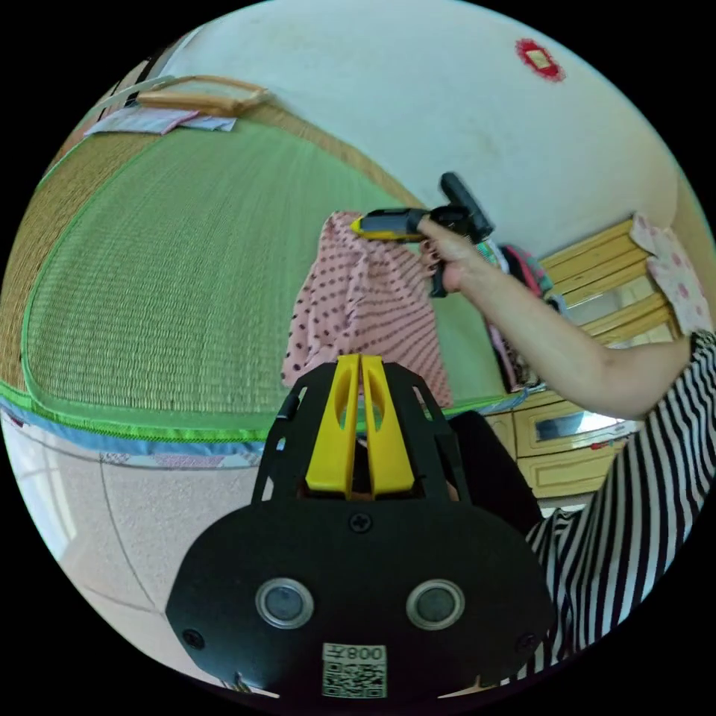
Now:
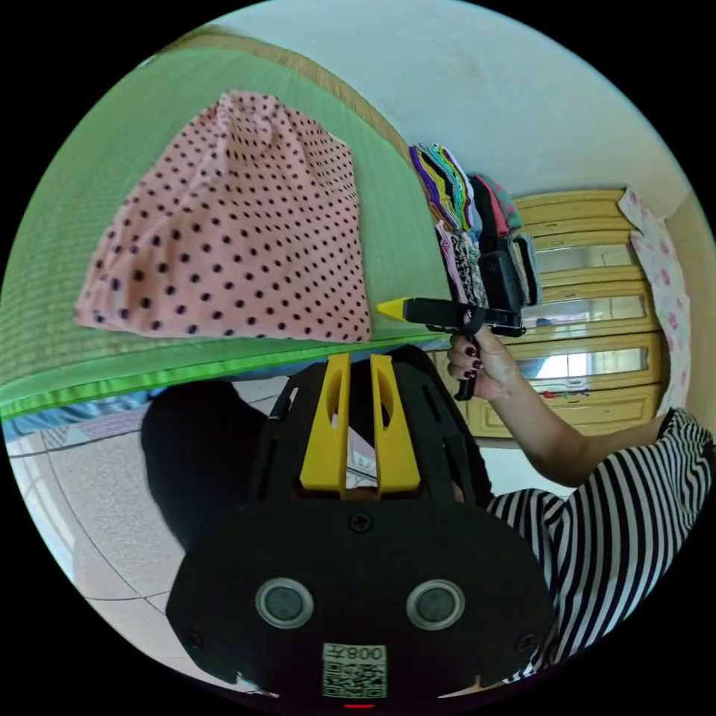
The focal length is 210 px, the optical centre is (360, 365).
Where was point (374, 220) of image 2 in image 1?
[438, 315]
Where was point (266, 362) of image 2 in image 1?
hidden
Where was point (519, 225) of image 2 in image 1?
[549, 286]
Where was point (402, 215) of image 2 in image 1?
[454, 303]
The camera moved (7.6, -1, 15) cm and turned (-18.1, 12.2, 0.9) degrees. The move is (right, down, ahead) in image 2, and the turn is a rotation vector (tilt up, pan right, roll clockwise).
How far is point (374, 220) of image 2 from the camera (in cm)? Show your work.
Same point in image 1: (438, 315)
Lens distortion: too large to triangulate
Depth ≈ 42.0 cm
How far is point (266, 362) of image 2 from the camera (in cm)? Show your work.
Same point in image 1: hidden, so can't triangulate
Depth ≈ 20.8 cm
